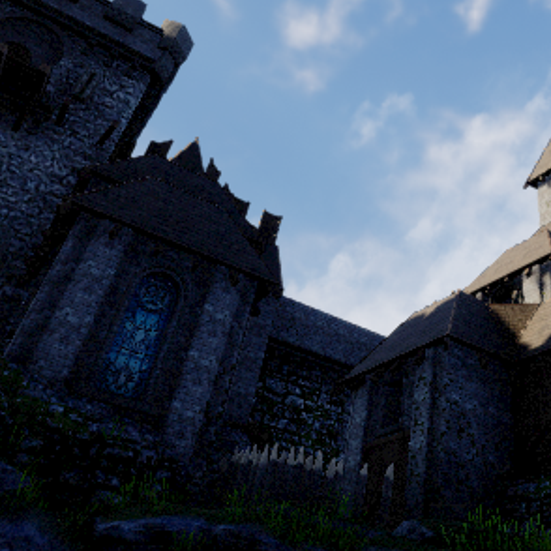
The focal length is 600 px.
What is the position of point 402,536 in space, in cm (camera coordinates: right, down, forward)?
(311, 594, 1512)

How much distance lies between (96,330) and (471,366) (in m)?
11.8

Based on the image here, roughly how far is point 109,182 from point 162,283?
547cm

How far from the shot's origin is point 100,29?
93.3ft

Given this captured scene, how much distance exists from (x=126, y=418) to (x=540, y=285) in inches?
676

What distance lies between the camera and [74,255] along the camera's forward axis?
19.2m

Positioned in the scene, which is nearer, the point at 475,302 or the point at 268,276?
the point at 268,276

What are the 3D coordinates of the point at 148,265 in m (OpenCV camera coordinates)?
(-3.71, -0.52, 20.02)

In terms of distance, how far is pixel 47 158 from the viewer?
2599cm

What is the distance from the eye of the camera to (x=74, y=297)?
18669mm

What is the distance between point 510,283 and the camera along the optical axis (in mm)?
27395

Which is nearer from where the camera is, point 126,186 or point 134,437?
point 134,437

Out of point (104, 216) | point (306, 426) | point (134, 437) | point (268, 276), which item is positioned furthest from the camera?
point (306, 426)

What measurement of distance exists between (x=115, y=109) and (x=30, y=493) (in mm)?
17159

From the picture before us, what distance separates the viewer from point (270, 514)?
14289mm

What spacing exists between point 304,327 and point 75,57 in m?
18.5

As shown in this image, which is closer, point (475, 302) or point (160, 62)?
point (475, 302)

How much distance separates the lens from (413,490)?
1931cm

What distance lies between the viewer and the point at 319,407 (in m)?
35.3

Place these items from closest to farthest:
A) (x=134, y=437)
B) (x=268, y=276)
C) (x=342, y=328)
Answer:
(x=134, y=437), (x=268, y=276), (x=342, y=328)

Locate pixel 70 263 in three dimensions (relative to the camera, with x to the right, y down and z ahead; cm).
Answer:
(-568, -58, 1913)

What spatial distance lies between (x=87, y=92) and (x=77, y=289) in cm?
1216

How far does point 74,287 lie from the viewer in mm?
18757
